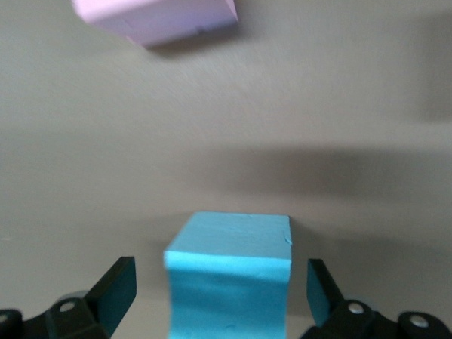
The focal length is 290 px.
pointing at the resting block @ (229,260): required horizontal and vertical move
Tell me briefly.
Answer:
You point straight at the resting block @ (229,260) after moving 0.1 inches right and 0.4 inches up.
